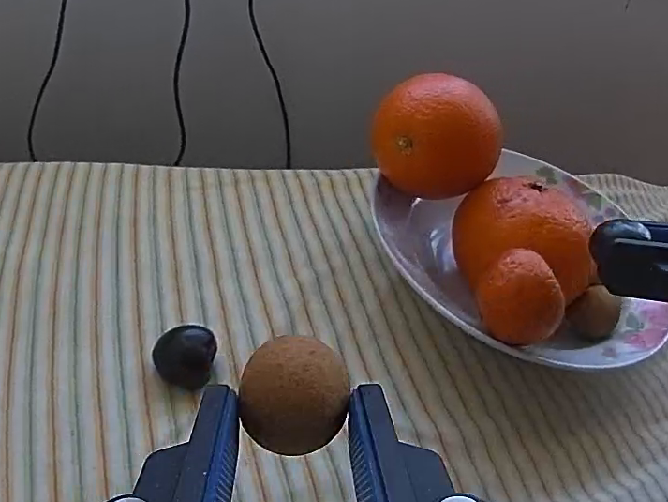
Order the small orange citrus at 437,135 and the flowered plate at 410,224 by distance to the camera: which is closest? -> the small orange citrus
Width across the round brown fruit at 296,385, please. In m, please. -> 0.022 m
